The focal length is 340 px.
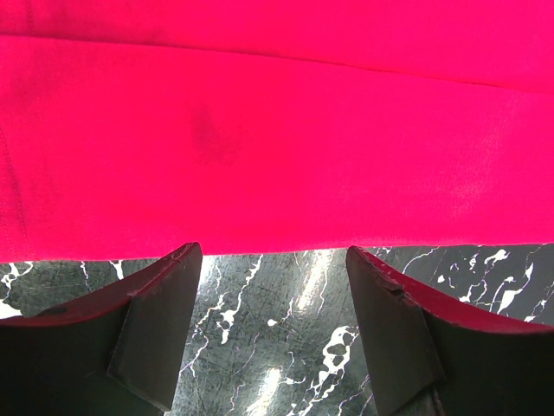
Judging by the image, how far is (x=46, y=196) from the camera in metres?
0.168

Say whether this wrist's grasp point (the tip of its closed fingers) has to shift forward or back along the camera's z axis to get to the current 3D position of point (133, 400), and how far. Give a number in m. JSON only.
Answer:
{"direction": "back", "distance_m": 0.066}

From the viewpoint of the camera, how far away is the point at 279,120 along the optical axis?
7.33 inches

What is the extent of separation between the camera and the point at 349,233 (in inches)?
8.67

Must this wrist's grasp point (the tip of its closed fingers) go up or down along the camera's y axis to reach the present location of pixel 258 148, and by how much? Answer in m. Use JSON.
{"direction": "up", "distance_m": 0.054}

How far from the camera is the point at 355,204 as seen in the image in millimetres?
214

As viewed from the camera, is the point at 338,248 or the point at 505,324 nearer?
the point at 505,324

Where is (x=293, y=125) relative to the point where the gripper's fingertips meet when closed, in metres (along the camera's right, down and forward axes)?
(0.011, -0.067, 0.040)

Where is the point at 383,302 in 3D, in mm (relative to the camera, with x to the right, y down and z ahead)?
(32, 27, 101)

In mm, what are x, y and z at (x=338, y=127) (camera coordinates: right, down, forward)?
(35, -48, 196)

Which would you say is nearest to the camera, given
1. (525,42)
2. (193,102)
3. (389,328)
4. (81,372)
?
(81,372)

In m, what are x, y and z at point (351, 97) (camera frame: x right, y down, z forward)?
(0.042, -0.065, 0.193)

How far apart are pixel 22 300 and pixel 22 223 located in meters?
0.048

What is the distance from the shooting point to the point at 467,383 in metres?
0.059

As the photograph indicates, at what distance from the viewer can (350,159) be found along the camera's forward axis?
0.204 meters

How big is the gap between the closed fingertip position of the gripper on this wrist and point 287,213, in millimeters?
58

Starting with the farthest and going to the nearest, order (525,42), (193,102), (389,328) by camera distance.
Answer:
(525,42) > (193,102) > (389,328)

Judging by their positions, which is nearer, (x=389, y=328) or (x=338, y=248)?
(x=389, y=328)

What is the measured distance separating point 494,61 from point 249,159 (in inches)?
6.56

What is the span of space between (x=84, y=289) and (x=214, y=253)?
0.077m

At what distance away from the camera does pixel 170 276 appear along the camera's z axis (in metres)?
0.107

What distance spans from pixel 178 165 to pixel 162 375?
0.109 metres

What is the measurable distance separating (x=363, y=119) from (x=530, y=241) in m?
0.179

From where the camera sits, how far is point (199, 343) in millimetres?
224

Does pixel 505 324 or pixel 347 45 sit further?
pixel 347 45

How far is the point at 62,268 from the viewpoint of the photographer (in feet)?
0.610

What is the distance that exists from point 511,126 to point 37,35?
27.8 cm
